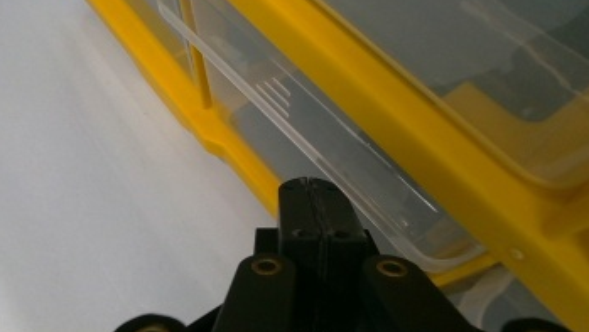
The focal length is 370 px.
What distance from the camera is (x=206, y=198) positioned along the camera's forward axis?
0.621 feet

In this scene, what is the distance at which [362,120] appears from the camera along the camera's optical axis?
83mm

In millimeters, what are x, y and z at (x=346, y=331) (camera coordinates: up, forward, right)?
(-37, 81, 12)

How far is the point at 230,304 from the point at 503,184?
54 mm

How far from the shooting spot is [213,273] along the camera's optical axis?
17.2cm

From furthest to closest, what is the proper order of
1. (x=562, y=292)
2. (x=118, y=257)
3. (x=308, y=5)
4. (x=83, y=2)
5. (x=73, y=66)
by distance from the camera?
(x=83, y=2), (x=73, y=66), (x=118, y=257), (x=308, y=5), (x=562, y=292)

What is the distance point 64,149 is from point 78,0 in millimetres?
121

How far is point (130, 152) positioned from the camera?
0.198 metres

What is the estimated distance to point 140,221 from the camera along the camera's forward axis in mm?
181

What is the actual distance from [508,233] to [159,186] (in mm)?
165

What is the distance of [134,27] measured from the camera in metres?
0.207

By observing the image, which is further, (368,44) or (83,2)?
(83,2)

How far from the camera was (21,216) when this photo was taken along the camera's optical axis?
0.582ft

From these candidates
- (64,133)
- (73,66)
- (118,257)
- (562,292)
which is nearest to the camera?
(562,292)

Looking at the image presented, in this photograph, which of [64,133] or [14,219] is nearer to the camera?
[14,219]

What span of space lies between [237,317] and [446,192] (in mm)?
47

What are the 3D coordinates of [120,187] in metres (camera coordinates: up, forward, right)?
(-0.012, 0.188, -0.092)

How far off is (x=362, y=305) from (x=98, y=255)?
0.476ft

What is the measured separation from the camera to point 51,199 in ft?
0.599

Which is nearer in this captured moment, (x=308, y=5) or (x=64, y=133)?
(x=308, y=5)

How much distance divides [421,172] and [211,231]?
128 mm

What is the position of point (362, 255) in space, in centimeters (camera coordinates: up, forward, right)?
(-1.9, 8.0, 1.5)

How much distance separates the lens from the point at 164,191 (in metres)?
0.189
